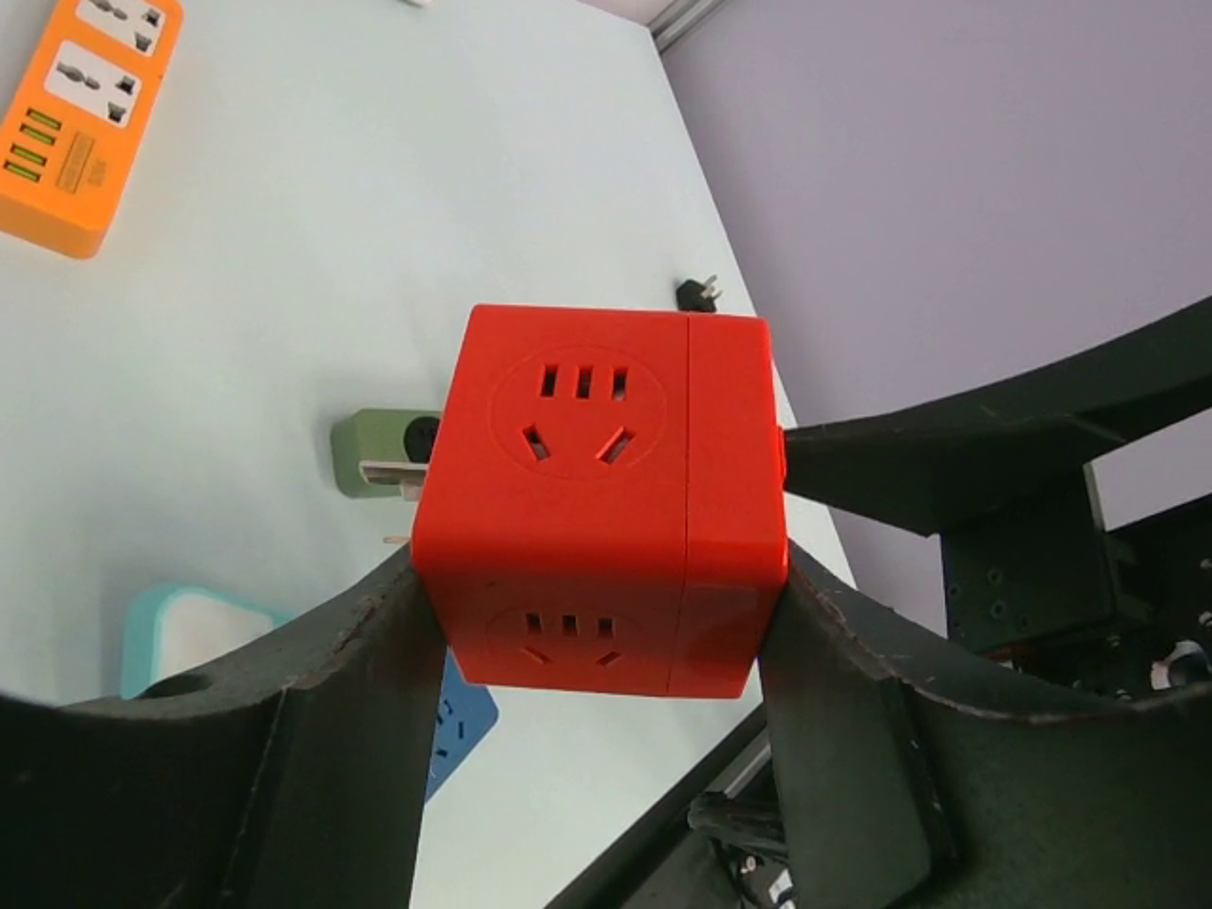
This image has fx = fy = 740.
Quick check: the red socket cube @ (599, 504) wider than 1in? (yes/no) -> Yes.
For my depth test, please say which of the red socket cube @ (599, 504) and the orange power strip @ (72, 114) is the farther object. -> orange power strip
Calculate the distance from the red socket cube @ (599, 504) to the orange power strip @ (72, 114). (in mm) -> 384
